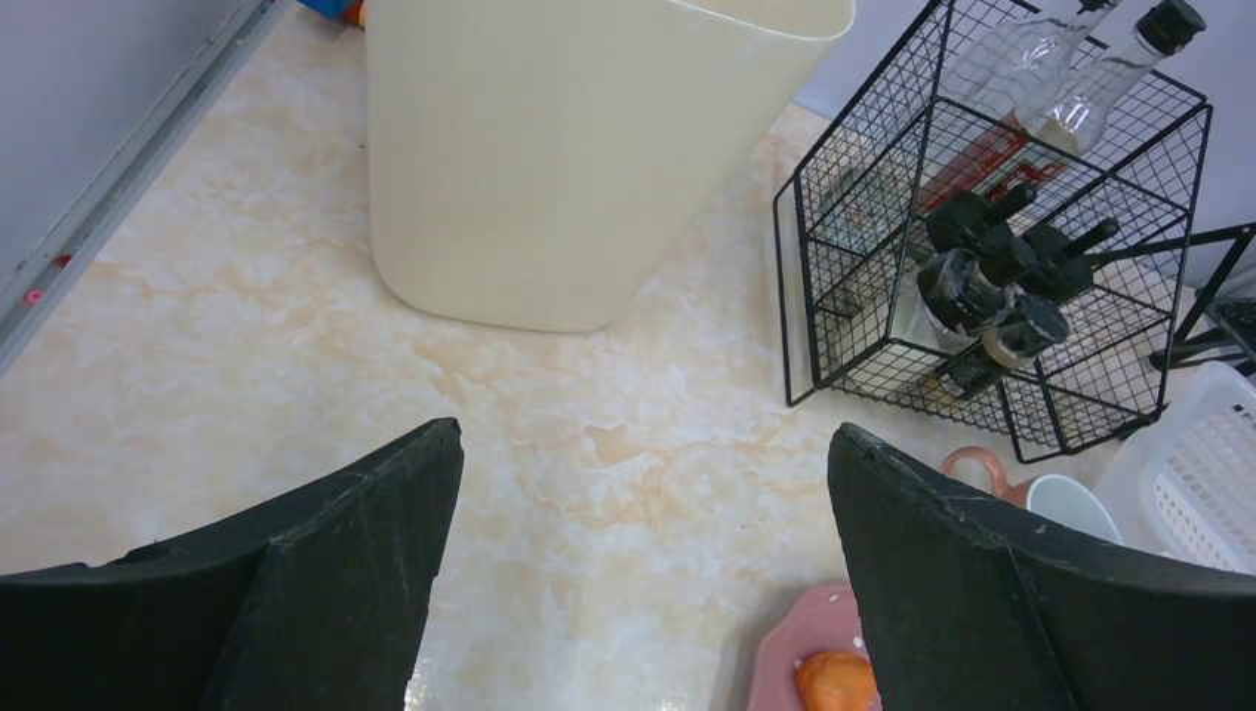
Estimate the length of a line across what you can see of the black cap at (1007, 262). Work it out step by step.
Physical size ≈ 3.4 cm
Opposite edges: (983, 276), (1033, 249)
Apparent size = √((1033 − 983)² + (276 − 249)²) = 57 px
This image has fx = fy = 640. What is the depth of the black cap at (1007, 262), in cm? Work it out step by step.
Depth = focal length × physical size / apparent size = 640 × 3.4 / 57 = 38.2 cm
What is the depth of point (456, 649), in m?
0.340
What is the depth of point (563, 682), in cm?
35.2
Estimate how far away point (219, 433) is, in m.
0.346
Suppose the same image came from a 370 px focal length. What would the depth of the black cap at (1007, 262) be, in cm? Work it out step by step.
Depth = focal length × physical size / apparent size = 370 × 3.4 / 57 = 22.1 cm
